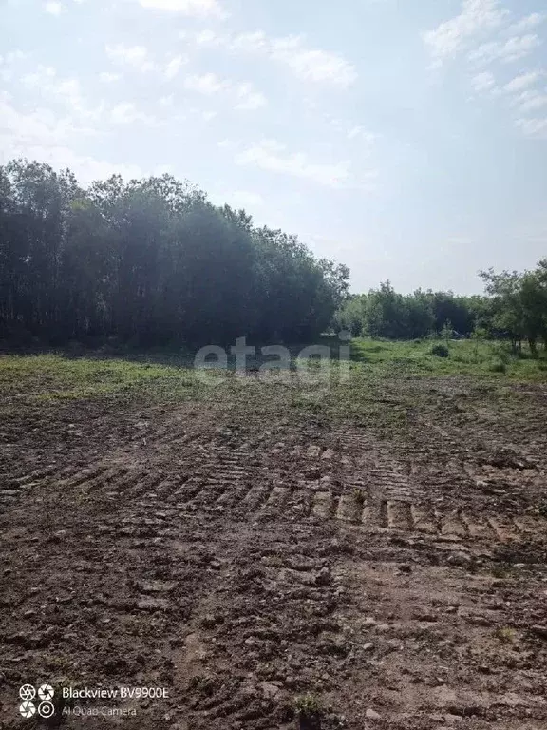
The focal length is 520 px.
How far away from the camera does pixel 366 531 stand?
3.99 m

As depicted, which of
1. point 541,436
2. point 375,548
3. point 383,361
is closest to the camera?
point 375,548

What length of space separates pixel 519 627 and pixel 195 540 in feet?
6.90

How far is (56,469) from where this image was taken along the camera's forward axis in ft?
17.1

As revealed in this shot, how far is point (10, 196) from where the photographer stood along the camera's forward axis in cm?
2025

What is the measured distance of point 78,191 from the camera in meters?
21.7

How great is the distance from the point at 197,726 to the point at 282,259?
25990 millimetres

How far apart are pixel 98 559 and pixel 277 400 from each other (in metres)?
6.83

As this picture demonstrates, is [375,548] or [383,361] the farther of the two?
[383,361]

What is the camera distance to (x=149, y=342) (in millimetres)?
22250

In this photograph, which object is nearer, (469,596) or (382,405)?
(469,596)

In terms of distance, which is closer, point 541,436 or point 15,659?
point 15,659

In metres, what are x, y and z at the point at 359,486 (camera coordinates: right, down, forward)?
(0.84, 1.18, 5.09)

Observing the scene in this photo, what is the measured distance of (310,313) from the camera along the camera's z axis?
28219mm

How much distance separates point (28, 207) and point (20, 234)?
1097 millimetres

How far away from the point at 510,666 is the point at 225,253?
21494 millimetres

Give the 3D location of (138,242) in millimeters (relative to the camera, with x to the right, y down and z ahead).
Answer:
(-5660, -5104, 21844)

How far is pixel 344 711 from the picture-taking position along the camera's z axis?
219 cm

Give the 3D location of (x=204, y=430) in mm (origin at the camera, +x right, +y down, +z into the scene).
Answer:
(-962, 909, 7297)

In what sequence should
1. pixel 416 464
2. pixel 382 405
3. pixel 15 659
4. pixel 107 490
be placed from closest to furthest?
pixel 15 659 < pixel 107 490 < pixel 416 464 < pixel 382 405

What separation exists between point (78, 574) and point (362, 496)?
8.30 ft

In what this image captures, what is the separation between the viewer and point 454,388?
12.4 m

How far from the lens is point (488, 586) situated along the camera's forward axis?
3248 mm
